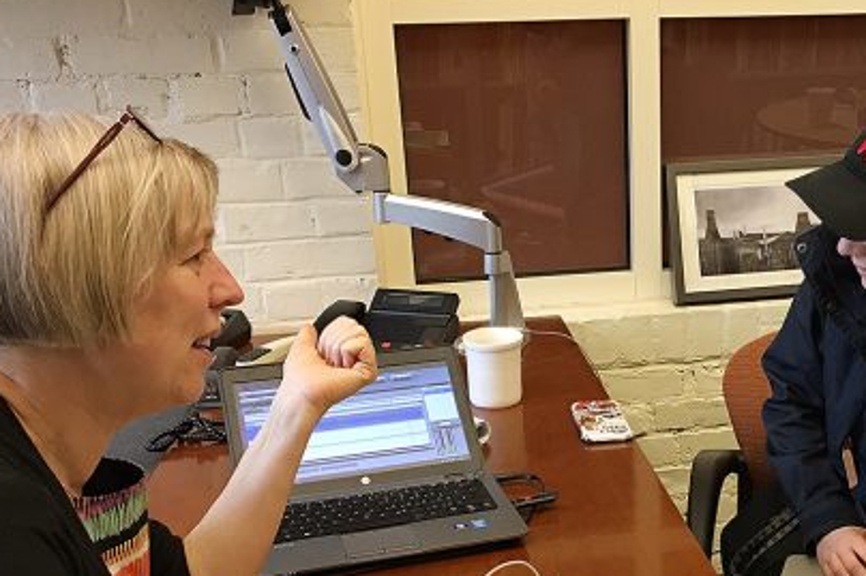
0.1 m wide hole, the silver laptop at [380, 467] pass or not
Return JSON. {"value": false}
Estimate the camera's range to the silver laptop at [380, 467]. Give it in metres. Return JSON. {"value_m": 1.89}
